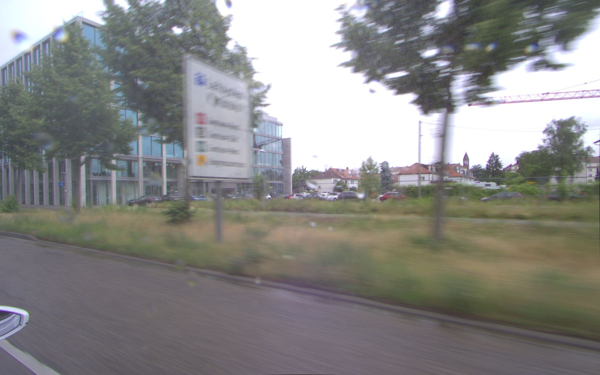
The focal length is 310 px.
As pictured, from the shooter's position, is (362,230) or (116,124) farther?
(116,124)

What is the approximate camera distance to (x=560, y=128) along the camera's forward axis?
44467 mm

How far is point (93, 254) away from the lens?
8187 mm

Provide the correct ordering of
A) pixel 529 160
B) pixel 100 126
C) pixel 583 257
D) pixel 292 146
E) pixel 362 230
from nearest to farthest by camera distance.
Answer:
pixel 583 257 < pixel 362 230 < pixel 100 126 < pixel 529 160 < pixel 292 146

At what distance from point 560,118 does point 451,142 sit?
50671 millimetres

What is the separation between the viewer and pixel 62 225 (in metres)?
11.1

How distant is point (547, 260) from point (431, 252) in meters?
2.66

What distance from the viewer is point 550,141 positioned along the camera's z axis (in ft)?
149

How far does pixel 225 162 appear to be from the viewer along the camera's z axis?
8668mm

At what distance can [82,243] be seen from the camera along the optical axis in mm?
9040

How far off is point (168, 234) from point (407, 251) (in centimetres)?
647

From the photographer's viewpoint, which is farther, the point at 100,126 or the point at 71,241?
the point at 100,126

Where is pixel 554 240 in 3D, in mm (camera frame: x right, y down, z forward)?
(7042, 1270, 8512)

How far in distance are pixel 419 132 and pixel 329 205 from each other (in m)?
18.2

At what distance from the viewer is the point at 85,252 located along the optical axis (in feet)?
28.1

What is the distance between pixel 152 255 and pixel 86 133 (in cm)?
1367

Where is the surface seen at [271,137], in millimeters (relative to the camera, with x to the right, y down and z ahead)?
(-6943, -12682, 72500)

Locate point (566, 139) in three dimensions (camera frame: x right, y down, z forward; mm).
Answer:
(38327, -7374, 44153)

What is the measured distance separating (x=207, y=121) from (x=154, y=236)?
4036mm

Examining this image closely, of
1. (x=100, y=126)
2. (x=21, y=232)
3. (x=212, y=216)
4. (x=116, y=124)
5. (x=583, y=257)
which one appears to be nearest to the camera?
(x=583, y=257)

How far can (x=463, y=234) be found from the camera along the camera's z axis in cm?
936

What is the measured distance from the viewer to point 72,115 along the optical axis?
17135 millimetres

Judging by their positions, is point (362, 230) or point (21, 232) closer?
point (362, 230)
